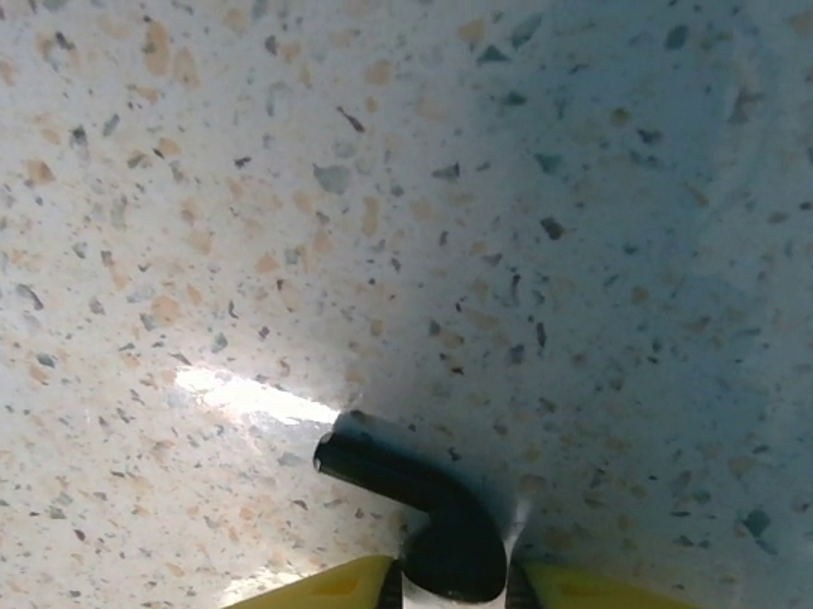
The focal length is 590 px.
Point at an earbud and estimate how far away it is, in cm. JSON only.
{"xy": [453, 555], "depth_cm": 8.4}
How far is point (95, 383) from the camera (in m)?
0.093
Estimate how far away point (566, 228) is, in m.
0.069
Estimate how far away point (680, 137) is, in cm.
6.3
